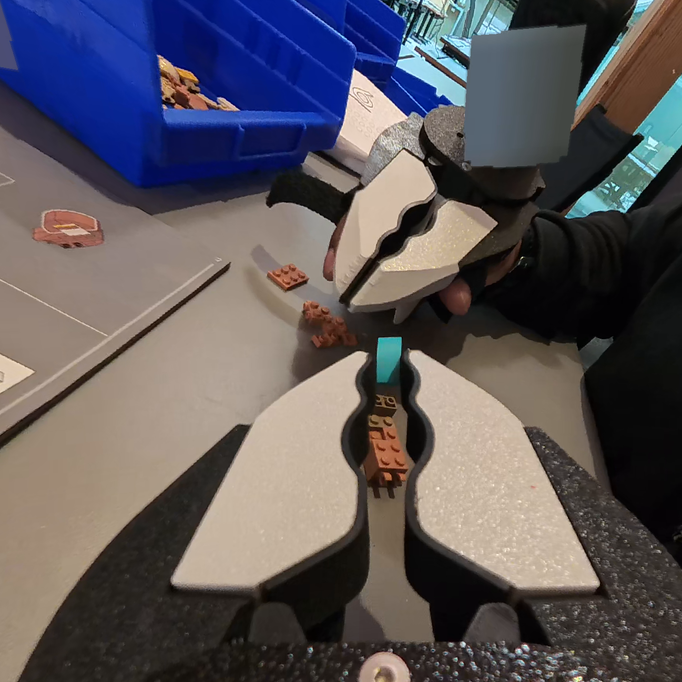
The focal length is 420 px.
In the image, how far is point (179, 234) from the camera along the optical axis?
271mm

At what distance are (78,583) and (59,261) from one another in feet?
0.63

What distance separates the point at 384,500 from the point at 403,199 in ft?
0.48

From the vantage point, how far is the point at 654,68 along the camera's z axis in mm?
1321

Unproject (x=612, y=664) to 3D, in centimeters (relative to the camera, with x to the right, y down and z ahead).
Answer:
(3.5, 4.1, 4.5)

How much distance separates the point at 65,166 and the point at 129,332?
5.25 inches

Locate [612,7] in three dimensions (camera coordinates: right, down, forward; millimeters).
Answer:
(108, -127, 171)

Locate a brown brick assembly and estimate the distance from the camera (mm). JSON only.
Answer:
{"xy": [385, 449], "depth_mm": 197}

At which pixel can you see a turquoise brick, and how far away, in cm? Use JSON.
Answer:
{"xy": [388, 359], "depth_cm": 13.6}

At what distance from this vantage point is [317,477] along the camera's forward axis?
79 millimetres

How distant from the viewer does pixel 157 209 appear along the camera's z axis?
28.5 centimetres

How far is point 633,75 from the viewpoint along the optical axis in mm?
1344

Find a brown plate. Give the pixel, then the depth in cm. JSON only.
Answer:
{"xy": [288, 276], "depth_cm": 28.5}

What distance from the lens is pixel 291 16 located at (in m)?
0.40

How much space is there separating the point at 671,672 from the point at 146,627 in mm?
69

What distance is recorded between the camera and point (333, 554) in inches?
2.51

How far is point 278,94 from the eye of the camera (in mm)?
422
